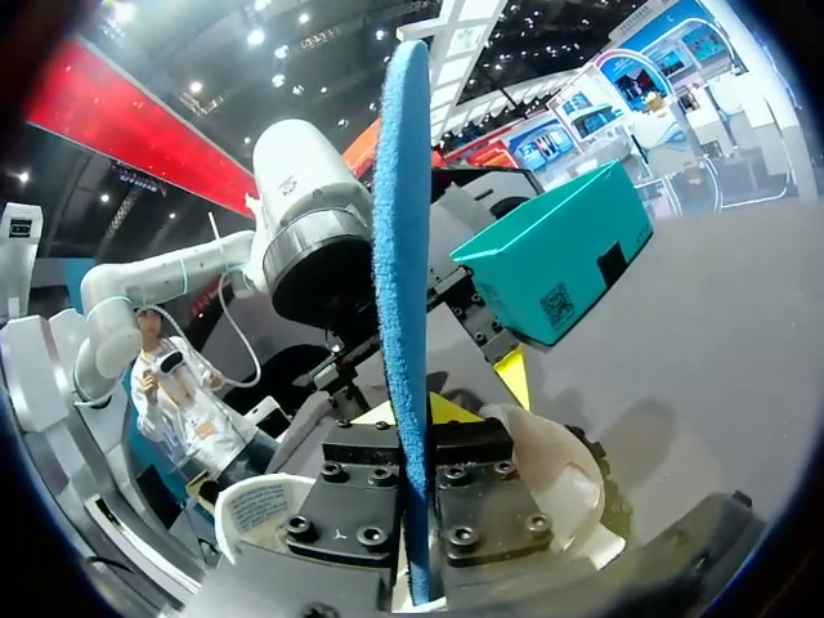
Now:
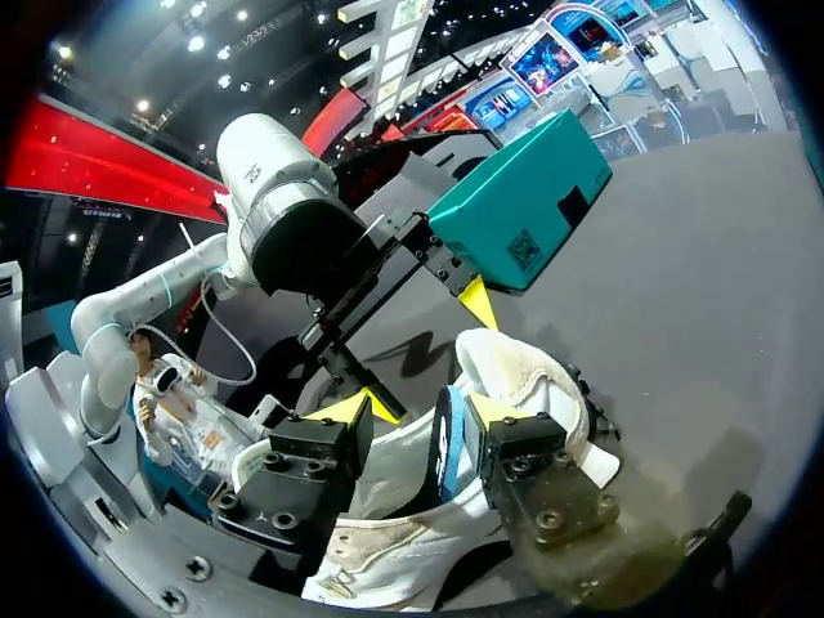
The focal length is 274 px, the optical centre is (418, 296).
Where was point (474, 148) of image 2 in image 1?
[513, 187]
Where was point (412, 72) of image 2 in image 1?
[461, 102]
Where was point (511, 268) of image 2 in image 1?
[541, 321]
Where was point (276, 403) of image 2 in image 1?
[276, 406]
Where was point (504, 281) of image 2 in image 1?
[531, 333]
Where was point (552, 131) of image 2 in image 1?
[601, 183]
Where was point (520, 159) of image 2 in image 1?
[566, 207]
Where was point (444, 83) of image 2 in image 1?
[491, 117]
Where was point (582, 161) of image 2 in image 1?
[626, 217]
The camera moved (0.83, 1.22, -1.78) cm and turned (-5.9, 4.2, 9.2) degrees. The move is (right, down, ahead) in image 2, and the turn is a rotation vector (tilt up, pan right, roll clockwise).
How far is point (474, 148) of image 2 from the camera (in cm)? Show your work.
In image 1: (513, 187)
Lens distortion: too large to triangulate
Estimated depth ≈ 257.9 cm
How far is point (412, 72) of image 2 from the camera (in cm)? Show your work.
In image 1: (461, 102)
Lens distortion: too large to triangulate
Estimated depth ≈ 585.6 cm
